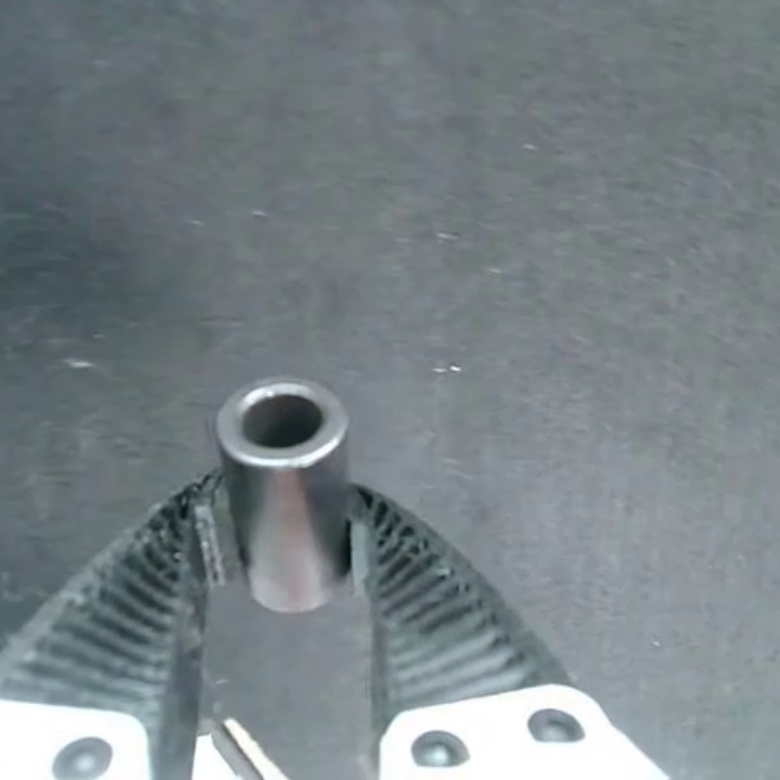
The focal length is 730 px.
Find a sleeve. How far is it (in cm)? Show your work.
Position in the image: (283, 472)
Edges: (229, 497), (348, 491)
Apparent span = √((348 - 229)² + (497 - 491)²) = 119 px
Actual span ≈ 1.8 cm
Depth = focal length · actual span / apparent span = 730 · 1.8 / 119 = 11.0 cm
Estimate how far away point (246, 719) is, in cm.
20.2
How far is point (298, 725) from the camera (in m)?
0.204
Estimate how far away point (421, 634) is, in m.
0.092
